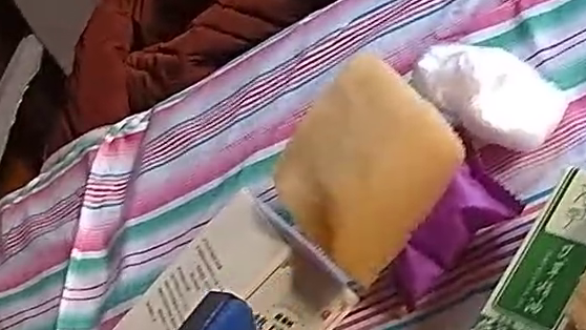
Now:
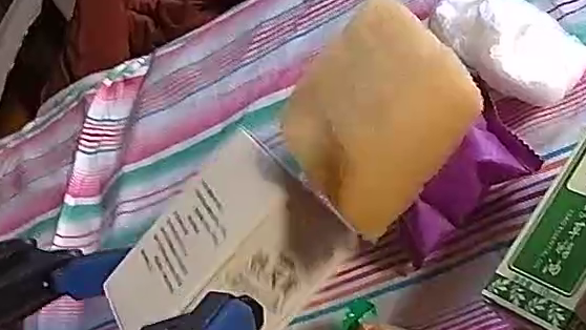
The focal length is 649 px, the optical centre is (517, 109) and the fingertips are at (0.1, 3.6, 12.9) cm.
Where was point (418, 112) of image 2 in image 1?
[402, 163]
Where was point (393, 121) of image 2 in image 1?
[378, 173]
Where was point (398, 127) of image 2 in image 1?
[384, 178]
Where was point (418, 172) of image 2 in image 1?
[405, 220]
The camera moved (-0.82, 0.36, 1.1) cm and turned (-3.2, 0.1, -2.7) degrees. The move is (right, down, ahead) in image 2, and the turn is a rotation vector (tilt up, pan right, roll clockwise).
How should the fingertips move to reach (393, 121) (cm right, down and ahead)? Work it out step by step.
Same point in image 1: (378, 173)
Lens distortion: small
Corrected for the turn = (378, 173) rotated by (3.2, -0.1, 2.7) degrees = (375, 130)
Shift in x = 375 - 393 = -18 px
Pixels from centre = 375 - 517 = -142 px
Depth = (focal length * move right - pixels from centre * move ahead) / shift = (649 * (-0.82) - (-142) * 1.1) / (-18) = (-532.18 - (-156.2)) / (-18) = -375.98 / (-18) = 20.9 cm
Right of the camera = (x - centre x) * depth / focal length = (393 - 517) * 20.9 / 649 = -4.0 cm
Down from the camera = (y - centre y) * depth / focal length = (121 - 109) * 20.9 / 649 = 0.4 cm
From the fingertips = (right, down, depth) - fingertips = (-4.0, 0.4, 20.9) - (0.1, 3.6, 12.9) = (-4.1, -3.2, 8.0) cm
If I closed now, would that point be between the fingertips? no
